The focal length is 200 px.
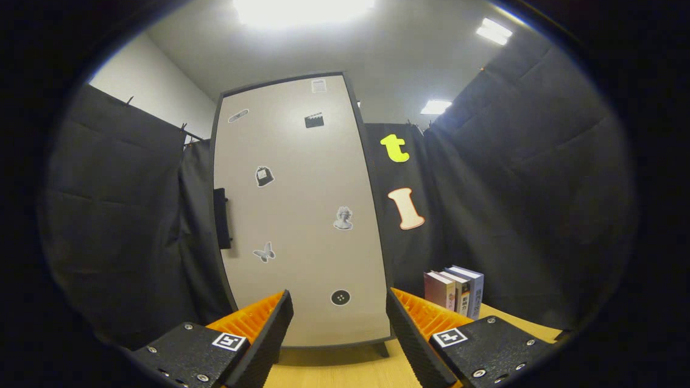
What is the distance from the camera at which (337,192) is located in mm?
405

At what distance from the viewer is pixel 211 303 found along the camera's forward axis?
905mm

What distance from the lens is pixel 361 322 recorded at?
1.152ft

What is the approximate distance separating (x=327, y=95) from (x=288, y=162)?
230 mm

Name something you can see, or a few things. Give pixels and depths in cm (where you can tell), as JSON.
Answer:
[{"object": "wooden desk", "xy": [347, 383]}, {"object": "dark handle", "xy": [221, 218], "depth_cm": 37.1}]

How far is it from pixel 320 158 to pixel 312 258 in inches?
9.46

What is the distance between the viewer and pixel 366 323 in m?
0.35

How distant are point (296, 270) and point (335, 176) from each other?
23.8cm

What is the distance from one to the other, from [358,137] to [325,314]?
453 mm

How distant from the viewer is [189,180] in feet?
3.93

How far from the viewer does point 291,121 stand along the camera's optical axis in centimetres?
43.5

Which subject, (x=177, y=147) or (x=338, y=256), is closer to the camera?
(x=338, y=256)

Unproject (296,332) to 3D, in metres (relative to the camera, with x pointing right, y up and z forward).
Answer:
(-0.110, -0.360, 0.338)

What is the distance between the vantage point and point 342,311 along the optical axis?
0.36 m

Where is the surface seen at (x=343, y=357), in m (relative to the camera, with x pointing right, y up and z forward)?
(-0.001, -0.524, 0.376)

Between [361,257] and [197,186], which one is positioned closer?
[361,257]

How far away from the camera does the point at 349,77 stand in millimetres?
471
